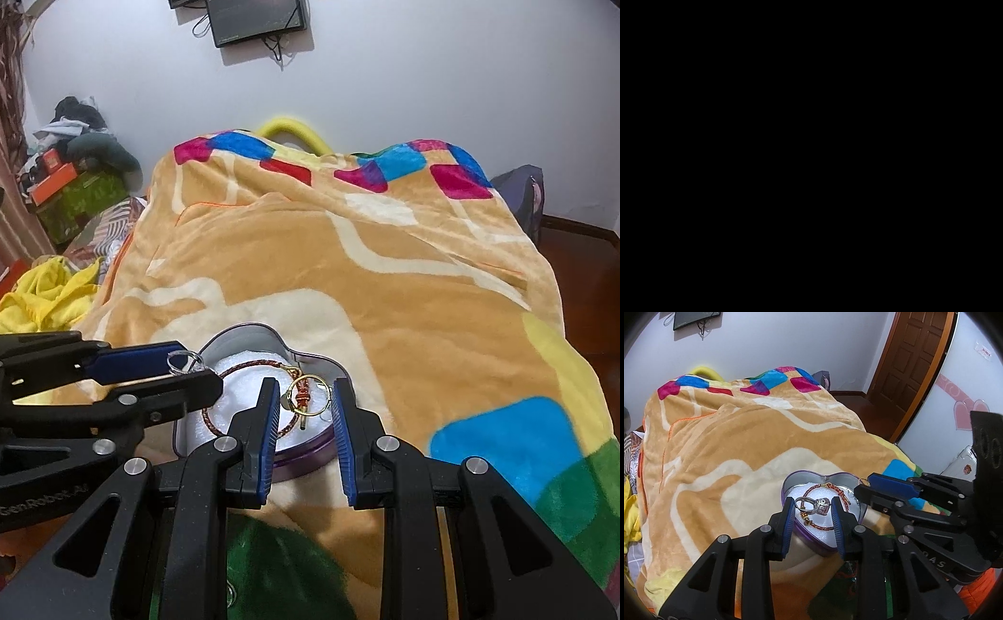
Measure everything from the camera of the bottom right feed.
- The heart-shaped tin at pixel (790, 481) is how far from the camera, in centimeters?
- Around 16.6 cm.
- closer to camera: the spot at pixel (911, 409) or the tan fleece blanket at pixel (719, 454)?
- The tan fleece blanket at pixel (719, 454).
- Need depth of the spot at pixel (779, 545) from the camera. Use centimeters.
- Around 6.9 cm.
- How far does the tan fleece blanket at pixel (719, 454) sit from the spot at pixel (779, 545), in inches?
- Around 6.8 in.
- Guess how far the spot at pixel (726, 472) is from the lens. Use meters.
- Around 0.175 m.
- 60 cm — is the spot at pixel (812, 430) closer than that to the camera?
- Yes.
